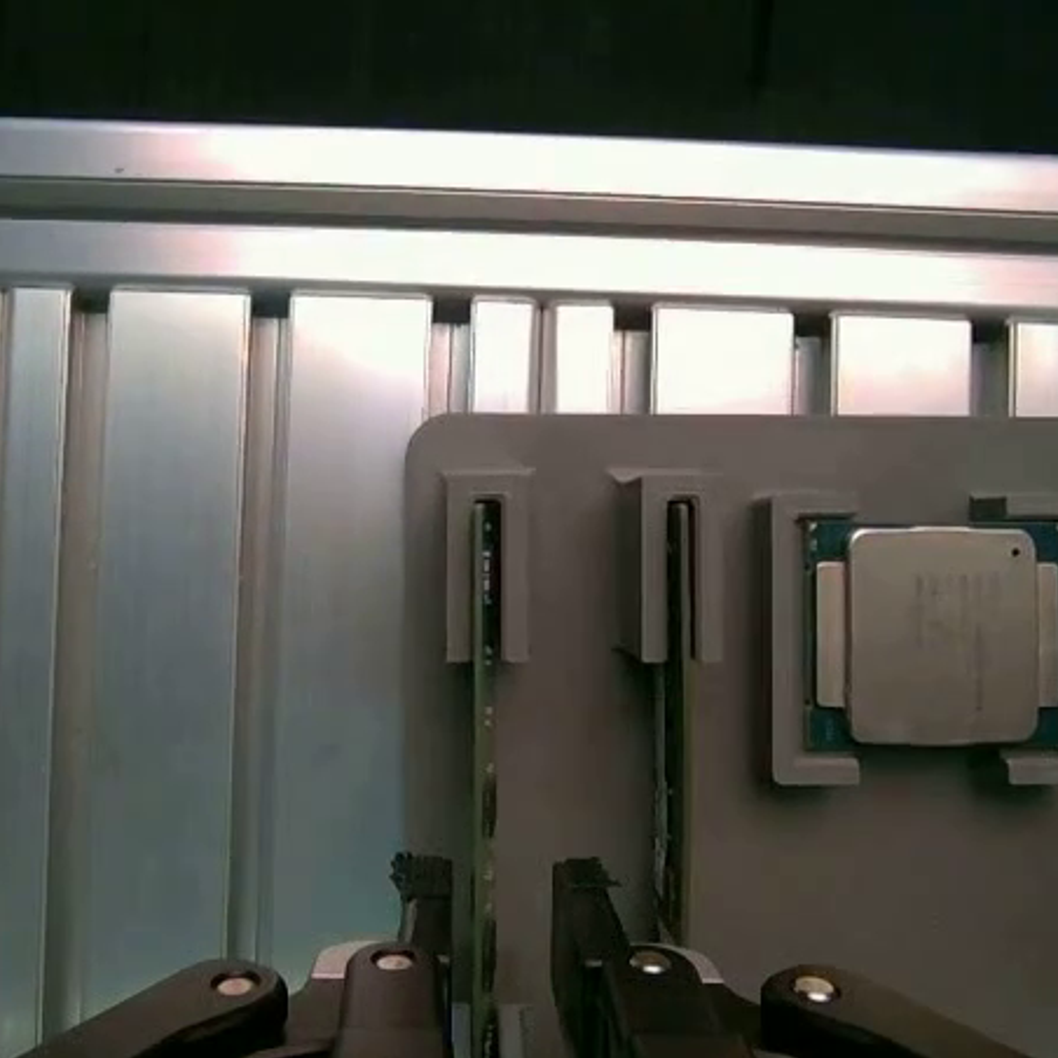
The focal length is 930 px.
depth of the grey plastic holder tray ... 19.1 centimetres
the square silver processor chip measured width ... 3.7 centimetres
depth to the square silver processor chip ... 17.9 centimetres
